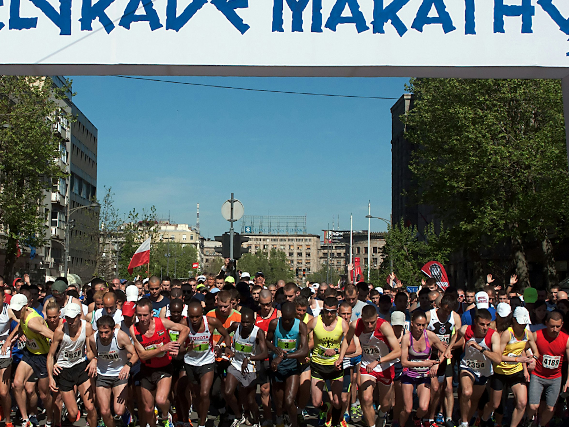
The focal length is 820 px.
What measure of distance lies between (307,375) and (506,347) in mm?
2379

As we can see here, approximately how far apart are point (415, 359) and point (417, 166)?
28.1 m

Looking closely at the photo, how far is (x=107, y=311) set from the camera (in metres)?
9.52

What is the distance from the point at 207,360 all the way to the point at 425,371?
2577 mm

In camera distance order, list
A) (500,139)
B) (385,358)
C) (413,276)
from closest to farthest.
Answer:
1. (385,358)
2. (500,139)
3. (413,276)

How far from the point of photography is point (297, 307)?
9.68 metres

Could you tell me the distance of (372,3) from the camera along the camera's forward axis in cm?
964

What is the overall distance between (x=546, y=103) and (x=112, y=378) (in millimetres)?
26402

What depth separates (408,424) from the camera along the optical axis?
35.2 feet

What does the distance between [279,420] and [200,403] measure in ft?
4.14

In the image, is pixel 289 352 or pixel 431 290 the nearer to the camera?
pixel 289 352

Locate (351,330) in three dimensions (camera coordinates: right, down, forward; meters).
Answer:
(0.79, 1.37, 9.60)

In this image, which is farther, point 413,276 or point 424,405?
point 413,276

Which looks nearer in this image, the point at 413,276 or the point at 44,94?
the point at 44,94

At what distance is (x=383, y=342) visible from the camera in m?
9.62

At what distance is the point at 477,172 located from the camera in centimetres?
3370

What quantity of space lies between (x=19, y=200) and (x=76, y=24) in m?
28.0

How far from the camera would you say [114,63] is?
9.53m

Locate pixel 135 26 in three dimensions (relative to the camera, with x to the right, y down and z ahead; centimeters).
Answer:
(-175, -219, 956)

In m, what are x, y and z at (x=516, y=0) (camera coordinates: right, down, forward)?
(2.69, -2.47, 9.63)

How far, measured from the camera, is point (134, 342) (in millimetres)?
9014

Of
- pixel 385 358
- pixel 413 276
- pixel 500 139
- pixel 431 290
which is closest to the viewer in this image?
pixel 385 358

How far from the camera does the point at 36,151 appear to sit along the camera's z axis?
34.5m
